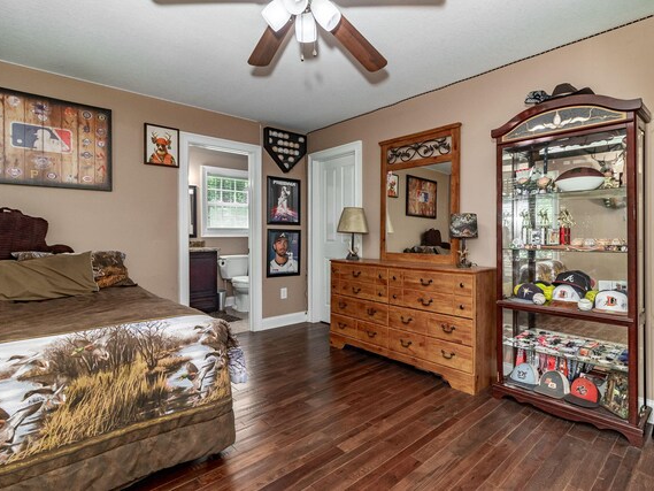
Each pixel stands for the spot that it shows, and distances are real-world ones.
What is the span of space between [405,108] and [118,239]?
3034 mm

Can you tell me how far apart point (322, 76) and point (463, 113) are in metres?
1.26

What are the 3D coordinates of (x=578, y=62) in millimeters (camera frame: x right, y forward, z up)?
(1752, 2409, 1270)

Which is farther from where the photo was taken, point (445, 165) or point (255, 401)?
point (445, 165)

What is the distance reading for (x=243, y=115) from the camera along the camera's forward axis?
4102 millimetres

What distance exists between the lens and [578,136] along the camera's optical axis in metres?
2.22

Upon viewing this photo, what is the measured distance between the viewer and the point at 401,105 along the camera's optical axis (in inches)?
141

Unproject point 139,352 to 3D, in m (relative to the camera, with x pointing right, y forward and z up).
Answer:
(-0.83, 1.62, -0.47)

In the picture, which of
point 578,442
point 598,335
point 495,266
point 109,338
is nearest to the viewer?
point 109,338

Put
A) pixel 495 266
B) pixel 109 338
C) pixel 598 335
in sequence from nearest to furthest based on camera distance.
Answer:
pixel 109 338
pixel 598 335
pixel 495 266

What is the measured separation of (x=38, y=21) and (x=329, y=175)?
3.00m

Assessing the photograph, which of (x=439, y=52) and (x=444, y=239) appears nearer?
(x=439, y=52)

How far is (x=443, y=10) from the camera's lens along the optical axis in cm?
212

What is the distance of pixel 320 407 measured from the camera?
2396mm

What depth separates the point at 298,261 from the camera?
4739mm

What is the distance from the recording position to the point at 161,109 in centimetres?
364

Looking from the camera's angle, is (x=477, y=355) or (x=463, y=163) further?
(x=463, y=163)

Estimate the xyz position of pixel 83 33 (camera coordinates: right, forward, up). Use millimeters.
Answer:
(-1622, 2455, 1413)

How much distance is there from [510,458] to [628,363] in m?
0.92

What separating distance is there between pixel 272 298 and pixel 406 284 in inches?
80.0

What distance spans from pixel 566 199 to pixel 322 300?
3.09 m

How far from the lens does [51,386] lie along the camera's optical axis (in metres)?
1.43

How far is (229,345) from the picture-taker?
1959mm
